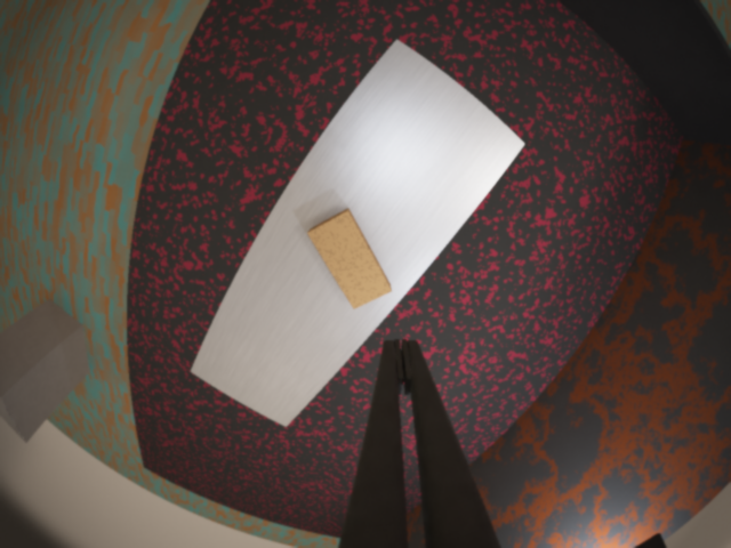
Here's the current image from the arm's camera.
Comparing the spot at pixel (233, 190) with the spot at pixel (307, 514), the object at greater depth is the spot at pixel (307, 514).
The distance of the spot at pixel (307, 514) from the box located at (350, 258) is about 887 mm.
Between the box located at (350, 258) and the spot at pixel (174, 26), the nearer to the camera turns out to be the box located at (350, 258).
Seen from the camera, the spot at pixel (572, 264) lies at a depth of 438 mm.
